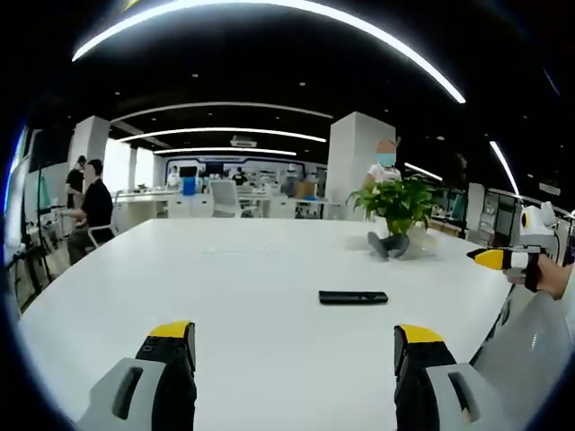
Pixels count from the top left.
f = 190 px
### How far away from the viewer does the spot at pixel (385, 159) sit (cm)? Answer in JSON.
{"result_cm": 144.4}

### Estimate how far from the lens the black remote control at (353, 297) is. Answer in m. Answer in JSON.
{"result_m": 0.357}

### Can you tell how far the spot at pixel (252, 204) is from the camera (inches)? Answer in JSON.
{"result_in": 121.9}

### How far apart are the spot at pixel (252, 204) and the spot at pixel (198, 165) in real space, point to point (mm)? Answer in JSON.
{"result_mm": 2947}

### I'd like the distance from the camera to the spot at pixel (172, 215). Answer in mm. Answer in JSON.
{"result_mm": 2282}

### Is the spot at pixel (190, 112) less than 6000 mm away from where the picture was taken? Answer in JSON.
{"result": true}

